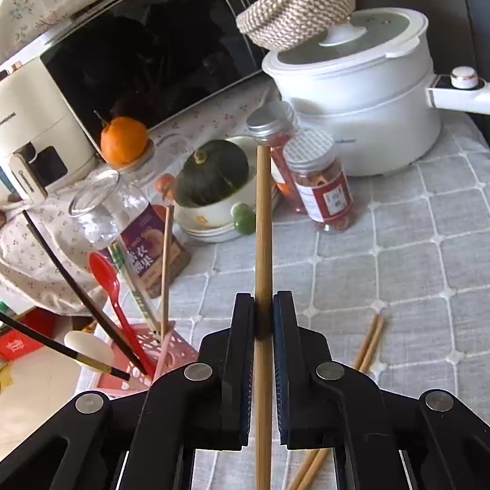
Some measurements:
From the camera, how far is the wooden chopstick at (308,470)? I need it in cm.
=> roughly 23.0 cm
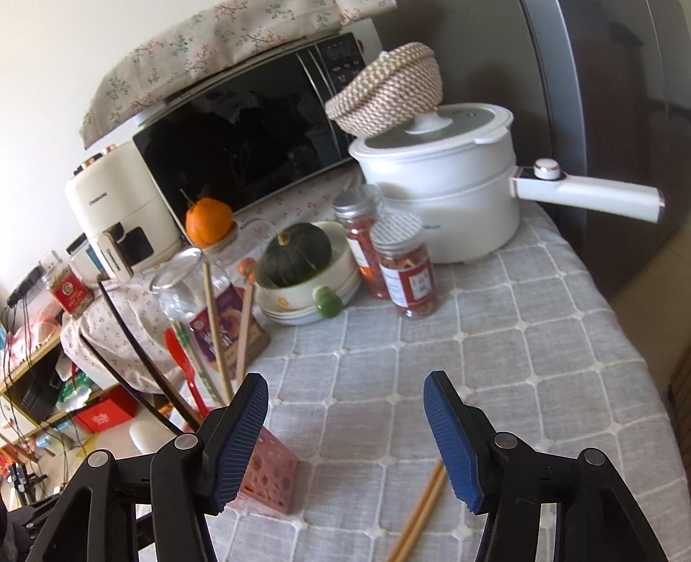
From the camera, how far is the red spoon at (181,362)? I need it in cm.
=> roughly 24.7 cm
